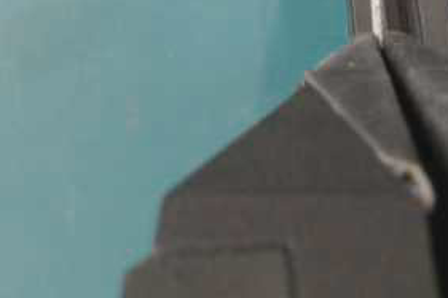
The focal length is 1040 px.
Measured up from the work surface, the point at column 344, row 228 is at 13.7 cm.
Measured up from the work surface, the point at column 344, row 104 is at 11.6 cm.
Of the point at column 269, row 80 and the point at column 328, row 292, the point at column 269, row 80 is lower.
